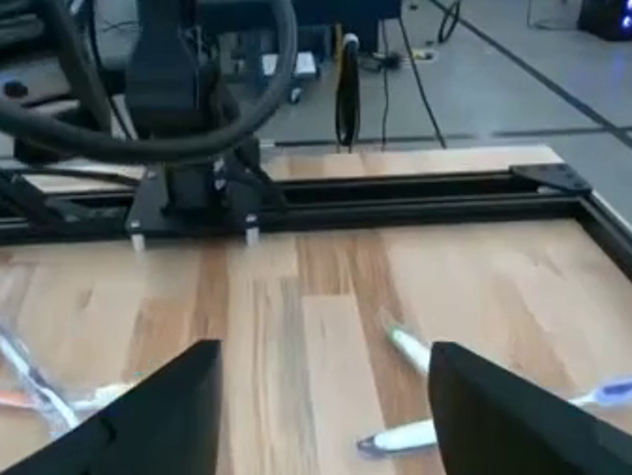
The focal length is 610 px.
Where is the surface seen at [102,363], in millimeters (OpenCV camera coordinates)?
(-153, 90, 422)

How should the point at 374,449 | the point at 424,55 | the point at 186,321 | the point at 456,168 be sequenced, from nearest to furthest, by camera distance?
the point at 374,449
the point at 186,321
the point at 456,168
the point at 424,55

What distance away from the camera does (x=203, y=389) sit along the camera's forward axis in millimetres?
84

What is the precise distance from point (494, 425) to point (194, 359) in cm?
4.5

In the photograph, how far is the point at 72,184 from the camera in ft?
2.191

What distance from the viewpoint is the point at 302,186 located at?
627 millimetres

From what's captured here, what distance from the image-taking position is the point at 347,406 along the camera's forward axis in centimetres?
39.3

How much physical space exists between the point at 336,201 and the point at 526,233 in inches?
7.12

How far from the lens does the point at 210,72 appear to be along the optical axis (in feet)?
1.644

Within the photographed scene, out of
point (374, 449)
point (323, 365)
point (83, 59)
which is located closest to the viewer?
point (83, 59)

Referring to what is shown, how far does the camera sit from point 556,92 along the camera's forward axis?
357.9 centimetres

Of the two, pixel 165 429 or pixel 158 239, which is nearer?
pixel 165 429

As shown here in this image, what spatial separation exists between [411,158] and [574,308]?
0.985 feet

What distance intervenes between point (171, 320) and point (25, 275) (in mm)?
157

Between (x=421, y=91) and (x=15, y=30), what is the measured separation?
3561 mm

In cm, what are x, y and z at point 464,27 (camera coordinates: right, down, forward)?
(114.3, -163.8, 492.4)

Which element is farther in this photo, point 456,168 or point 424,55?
point 424,55

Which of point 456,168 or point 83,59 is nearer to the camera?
point 83,59

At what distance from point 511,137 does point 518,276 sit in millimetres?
2650

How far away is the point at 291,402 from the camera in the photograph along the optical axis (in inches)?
15.49

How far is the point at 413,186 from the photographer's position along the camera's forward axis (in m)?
0.633

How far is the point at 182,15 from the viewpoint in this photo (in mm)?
470

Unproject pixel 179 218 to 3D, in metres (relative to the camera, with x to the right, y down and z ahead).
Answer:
(-0.130, -0.017, 0.566)
